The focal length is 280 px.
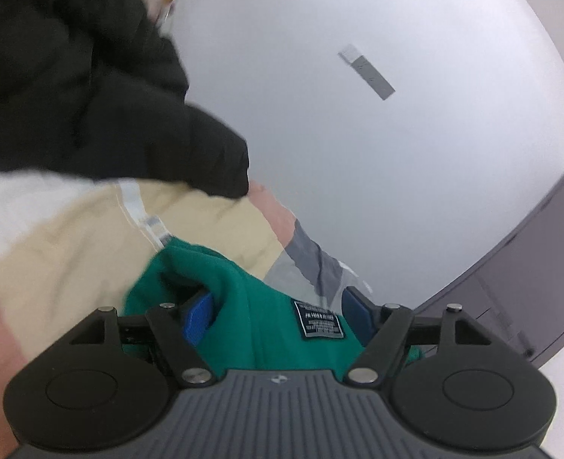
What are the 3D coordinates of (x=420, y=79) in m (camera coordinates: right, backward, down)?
(0.717, -1.180, -0.777)

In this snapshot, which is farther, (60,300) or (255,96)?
(255,96)

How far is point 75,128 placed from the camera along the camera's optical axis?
0.257m

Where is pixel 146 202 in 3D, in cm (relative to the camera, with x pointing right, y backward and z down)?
(-18.0, -34.3, -3.6)

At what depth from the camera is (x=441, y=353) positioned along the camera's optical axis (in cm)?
6.3

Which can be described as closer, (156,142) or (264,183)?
(156,142)

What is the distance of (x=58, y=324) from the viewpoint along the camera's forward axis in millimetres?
160

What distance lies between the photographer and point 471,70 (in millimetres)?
1095

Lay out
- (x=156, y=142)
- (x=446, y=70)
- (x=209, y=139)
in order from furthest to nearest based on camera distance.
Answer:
(x=446, y=70), (x=209, y=139), (x=156, y=142)

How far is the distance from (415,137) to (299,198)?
71.5 centimetres

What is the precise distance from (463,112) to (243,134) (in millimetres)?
1218

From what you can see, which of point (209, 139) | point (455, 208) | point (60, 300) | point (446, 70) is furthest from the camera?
point (455, 208)

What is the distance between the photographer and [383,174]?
1420 mm

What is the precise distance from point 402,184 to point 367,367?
152.8 centimetres

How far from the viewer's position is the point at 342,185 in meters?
1.469

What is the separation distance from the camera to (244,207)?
538 millimetres

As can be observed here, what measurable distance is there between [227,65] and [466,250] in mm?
1785

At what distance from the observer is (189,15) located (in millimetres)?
1123

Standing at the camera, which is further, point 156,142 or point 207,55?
point 207,55

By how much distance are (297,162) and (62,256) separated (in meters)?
1.330

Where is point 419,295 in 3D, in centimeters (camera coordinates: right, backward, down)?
(93.3, -171.3, 44.6)

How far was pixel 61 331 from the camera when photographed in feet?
0.522

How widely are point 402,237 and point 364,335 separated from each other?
5.221 feet
